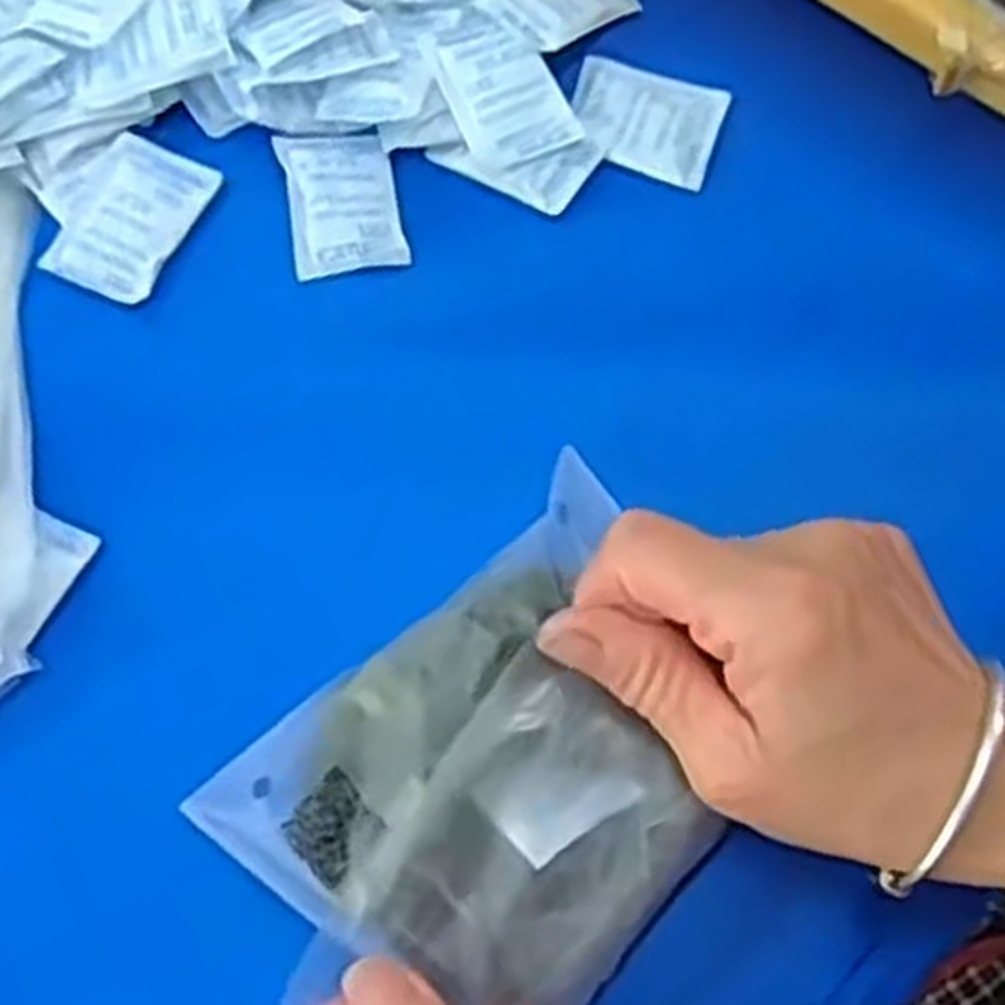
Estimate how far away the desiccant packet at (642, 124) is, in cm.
40.1
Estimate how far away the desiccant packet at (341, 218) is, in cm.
38.6
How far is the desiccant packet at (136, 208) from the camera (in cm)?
38.4
